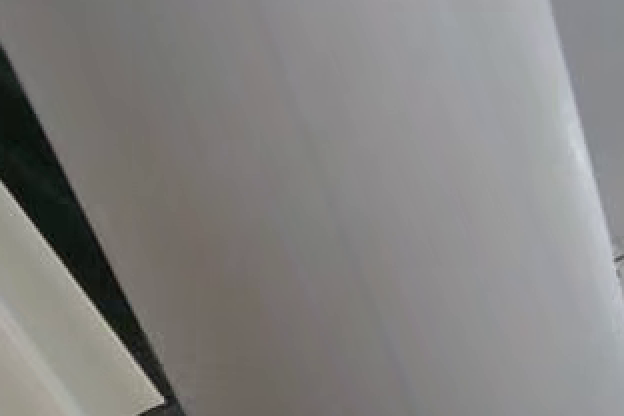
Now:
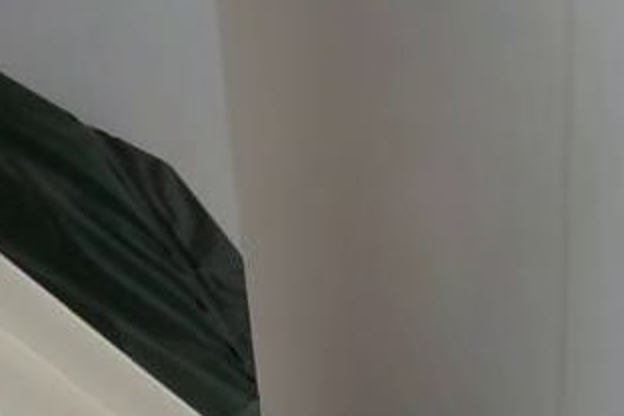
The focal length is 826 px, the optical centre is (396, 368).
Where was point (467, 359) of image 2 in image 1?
out of view
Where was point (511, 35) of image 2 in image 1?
out of view
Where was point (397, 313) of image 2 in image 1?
out of view
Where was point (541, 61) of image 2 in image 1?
out of view
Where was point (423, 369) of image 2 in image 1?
out of view
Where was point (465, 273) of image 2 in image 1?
out of view
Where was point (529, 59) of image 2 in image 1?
out of view
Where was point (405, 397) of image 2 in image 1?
out of view
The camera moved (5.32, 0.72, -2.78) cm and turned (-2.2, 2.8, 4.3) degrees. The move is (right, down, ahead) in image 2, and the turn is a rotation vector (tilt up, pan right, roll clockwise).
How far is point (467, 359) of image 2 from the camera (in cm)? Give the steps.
Same point in image 1: out of view, so can't triangulate
Depth by eye: about 5.2 cm
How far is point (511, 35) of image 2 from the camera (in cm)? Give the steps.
Same point in image 1: out of view, so can't triangulate
Depth by eye: about 5.5 cm
